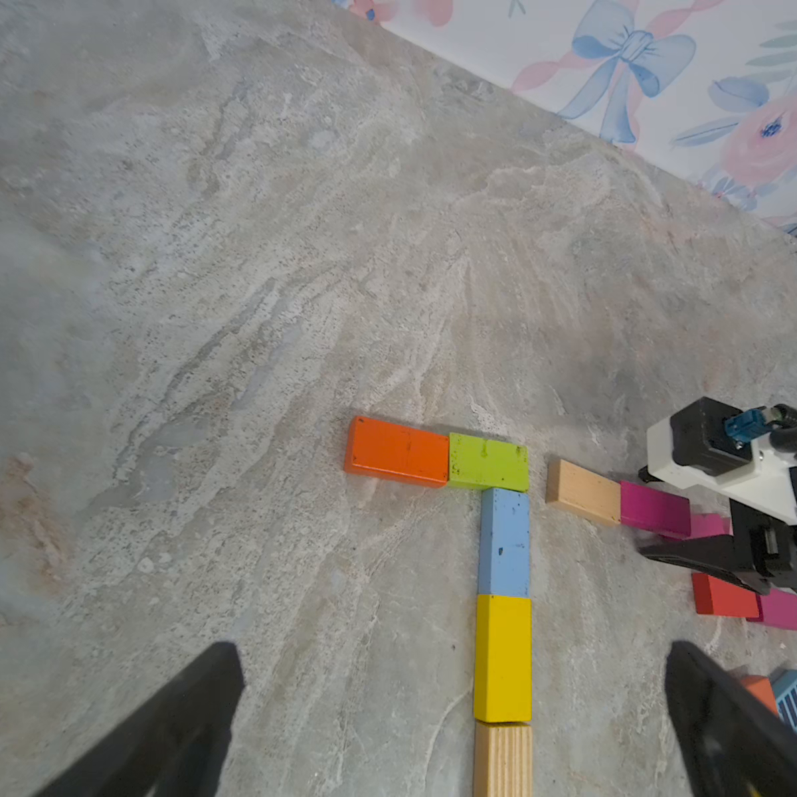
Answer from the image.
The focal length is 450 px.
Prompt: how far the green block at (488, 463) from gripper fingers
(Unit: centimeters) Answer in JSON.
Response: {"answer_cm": 19.3}

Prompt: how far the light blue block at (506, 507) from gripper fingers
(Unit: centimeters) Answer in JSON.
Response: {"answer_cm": 19.1}

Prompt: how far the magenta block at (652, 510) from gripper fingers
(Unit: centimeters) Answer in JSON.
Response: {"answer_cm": 29.2}

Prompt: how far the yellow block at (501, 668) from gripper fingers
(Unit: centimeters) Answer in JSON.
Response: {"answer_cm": 17.8}

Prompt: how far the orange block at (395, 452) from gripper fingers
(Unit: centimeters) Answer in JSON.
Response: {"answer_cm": 16.9}

